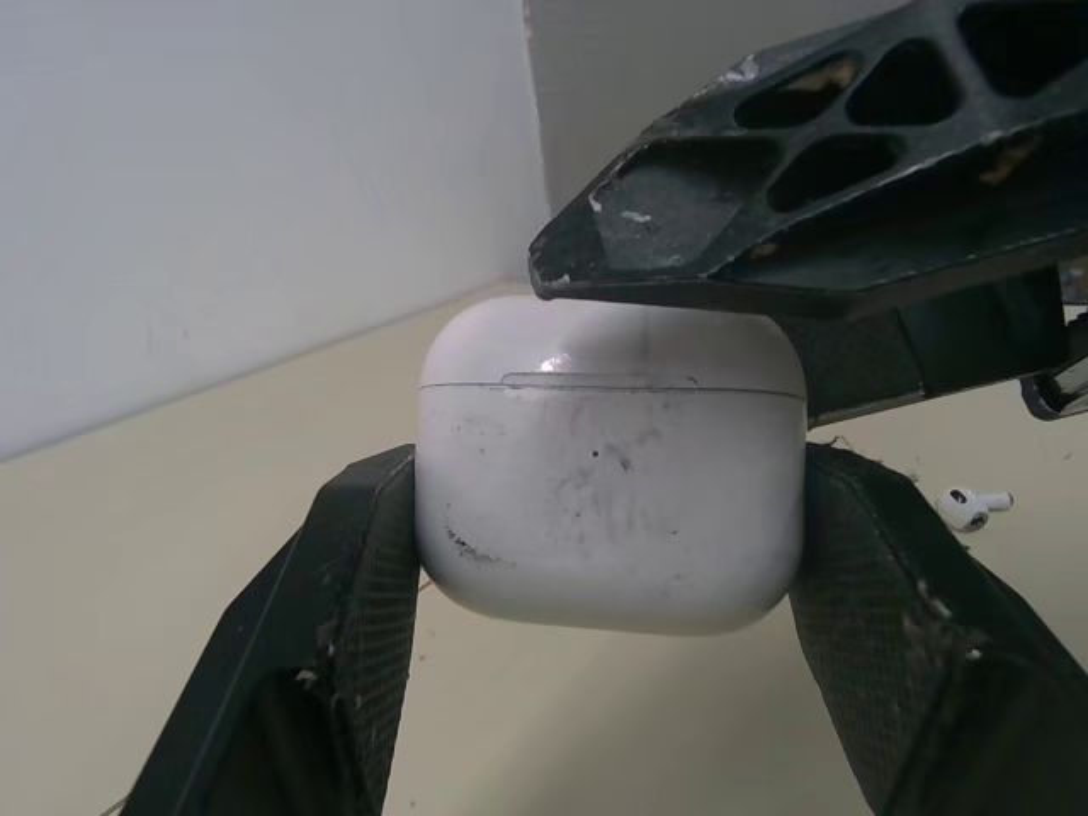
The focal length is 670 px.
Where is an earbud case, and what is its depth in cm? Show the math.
Position in the image: (611, 459)
Edge pixels: (415, 450), (803, 483)
Apparent size = sqrt((803 - 415)^2 + (483 - 450)^2) = 389 px
Physical size ≈ 4.9 cm
Depth = focal length * physical size / apparent size = 670 * 4.9 / 389 = 8.4 cm
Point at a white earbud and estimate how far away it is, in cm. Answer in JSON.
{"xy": [974, 502], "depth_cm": 27.6}
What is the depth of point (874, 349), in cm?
10.8
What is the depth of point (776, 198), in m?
0.062
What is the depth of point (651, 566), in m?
0.077
